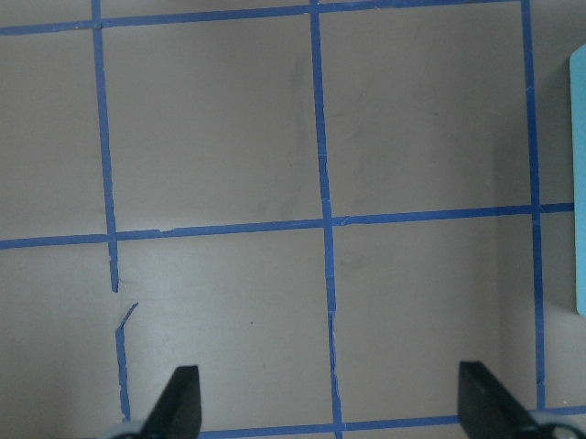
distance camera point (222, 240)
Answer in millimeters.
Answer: 487 millimeters
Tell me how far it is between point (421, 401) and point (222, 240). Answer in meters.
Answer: 0.297 meters
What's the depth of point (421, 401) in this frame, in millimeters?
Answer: 495 millimeters
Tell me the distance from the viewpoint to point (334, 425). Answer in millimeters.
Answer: 496 millimeters
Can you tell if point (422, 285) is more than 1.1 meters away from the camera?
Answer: No
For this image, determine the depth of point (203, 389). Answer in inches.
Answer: 19.5 inches
